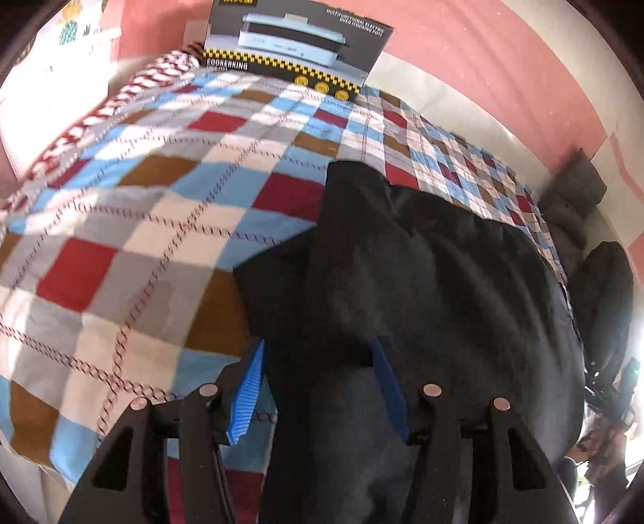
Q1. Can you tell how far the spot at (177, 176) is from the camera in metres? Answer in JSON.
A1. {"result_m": 0.219}

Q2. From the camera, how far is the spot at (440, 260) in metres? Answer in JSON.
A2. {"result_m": 0.170}

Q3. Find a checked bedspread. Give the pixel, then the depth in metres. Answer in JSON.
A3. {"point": [133, 242], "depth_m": 0.166}

